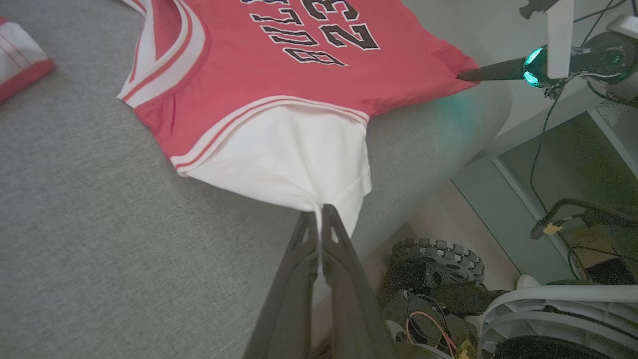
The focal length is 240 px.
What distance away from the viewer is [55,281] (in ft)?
0.424

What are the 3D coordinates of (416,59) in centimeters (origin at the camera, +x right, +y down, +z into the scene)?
(13.6, -18.3, 33.5)

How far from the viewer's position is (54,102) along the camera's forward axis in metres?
0.150

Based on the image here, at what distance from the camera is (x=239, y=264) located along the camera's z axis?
0.588 feet

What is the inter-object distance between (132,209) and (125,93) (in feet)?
0.275

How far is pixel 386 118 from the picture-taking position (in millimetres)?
290

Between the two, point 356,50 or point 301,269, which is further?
point 356,50

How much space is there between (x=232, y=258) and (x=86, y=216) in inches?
3.64

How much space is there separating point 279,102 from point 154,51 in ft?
0.348

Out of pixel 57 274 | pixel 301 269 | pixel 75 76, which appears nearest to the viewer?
pixel 301 269

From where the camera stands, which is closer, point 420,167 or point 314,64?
point 314,64

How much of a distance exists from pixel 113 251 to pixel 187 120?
0.319 feet

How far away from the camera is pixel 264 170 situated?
13.1 cm

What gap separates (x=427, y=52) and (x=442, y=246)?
36.4 centimetres

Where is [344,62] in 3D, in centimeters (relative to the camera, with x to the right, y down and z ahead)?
(2.8, -14.2, 26.7)

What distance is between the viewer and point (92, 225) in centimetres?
14.4

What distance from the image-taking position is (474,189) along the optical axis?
0.868m

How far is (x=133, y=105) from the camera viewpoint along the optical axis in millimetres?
168

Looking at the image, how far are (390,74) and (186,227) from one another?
0.273 metres

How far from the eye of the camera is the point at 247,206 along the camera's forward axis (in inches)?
7.47

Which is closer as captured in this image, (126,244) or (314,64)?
(126,244)

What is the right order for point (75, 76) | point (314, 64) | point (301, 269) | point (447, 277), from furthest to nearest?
point (447, 277) → point (314, 64) → point (75, 76) → point (301, 269)

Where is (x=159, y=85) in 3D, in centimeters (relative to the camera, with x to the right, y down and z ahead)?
(-11.4, -7.6, 17.1)
